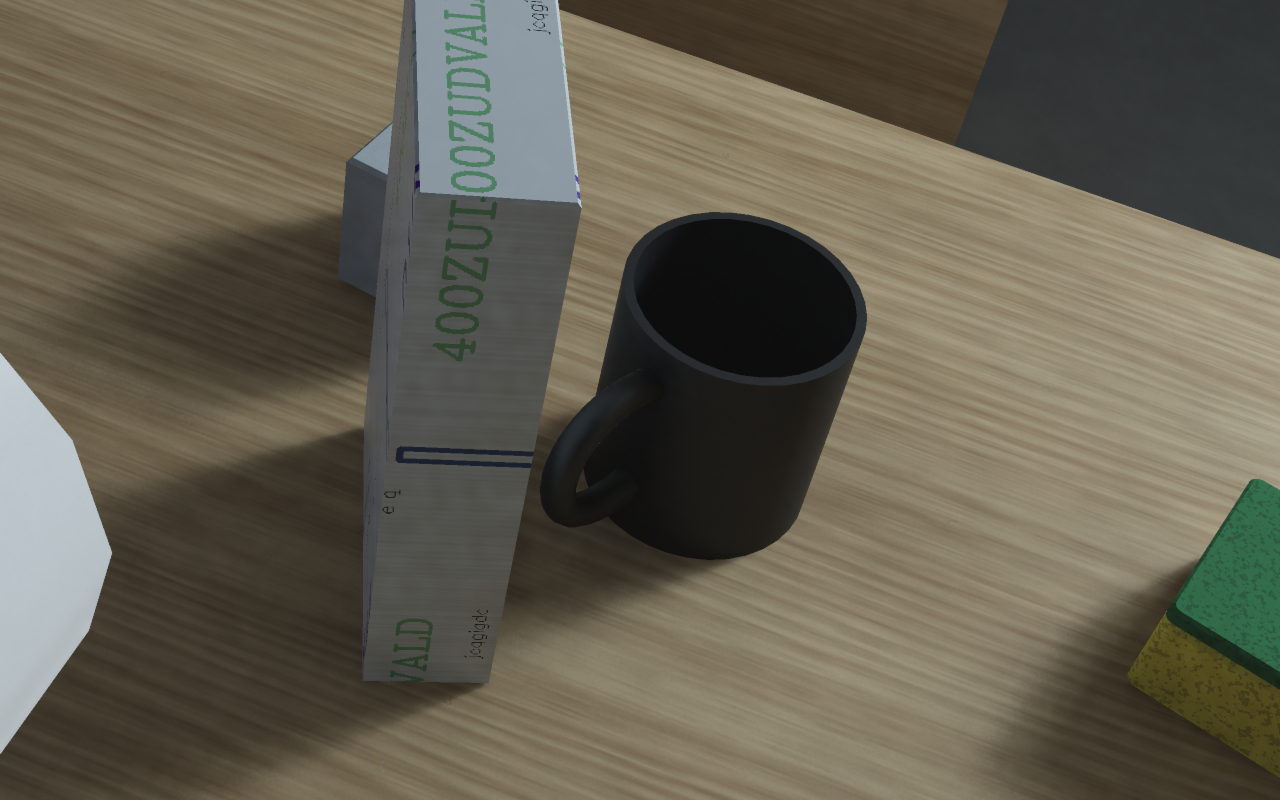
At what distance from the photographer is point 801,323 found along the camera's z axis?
55.7 centimetres

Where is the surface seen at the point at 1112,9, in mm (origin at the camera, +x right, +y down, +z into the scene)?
(522, -432, 2041)

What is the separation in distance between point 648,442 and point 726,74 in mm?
242

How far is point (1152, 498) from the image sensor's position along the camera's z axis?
1.967ft

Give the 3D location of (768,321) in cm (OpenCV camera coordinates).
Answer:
(3.9, -2.4, 56.5)

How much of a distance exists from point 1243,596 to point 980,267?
181 mm

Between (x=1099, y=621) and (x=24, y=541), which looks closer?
(x=24, y=541)

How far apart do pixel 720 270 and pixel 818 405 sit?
0.064m

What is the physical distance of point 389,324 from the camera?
0.449 meters

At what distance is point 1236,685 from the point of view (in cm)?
51.9

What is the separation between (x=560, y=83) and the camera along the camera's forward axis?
40.9cm

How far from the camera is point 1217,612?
0.519m

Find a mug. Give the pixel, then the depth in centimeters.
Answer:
(696, 420), 50.8 centimeters

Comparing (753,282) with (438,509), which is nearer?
(438,509)

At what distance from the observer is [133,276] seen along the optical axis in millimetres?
589

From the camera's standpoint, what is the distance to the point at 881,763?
51.0cm

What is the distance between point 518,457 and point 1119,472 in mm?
250

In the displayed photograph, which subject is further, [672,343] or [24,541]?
[672,343]
